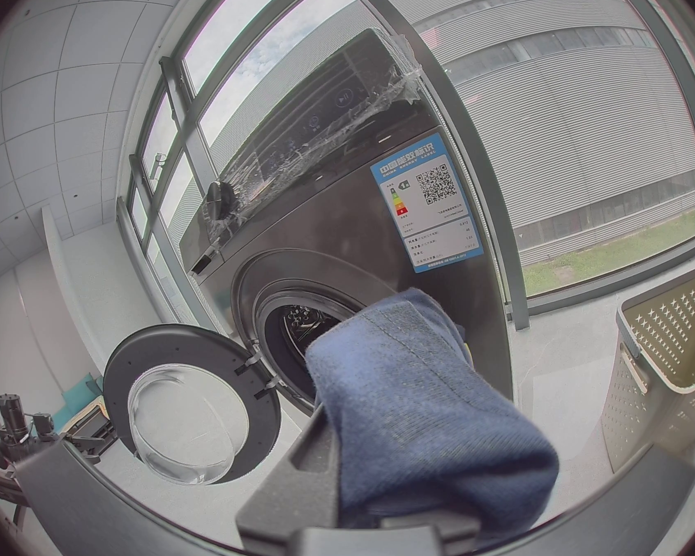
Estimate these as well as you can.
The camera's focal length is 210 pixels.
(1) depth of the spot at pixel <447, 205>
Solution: approx. 16.4 cm
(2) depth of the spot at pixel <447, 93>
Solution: approx. 54.0 cm
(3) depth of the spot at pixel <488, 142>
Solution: approx. 65.8 cm
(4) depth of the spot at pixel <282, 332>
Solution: approx. 48.0 cm
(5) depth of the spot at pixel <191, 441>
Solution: approx. 30.9 cm
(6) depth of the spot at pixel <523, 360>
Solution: approx. 60.5 cm
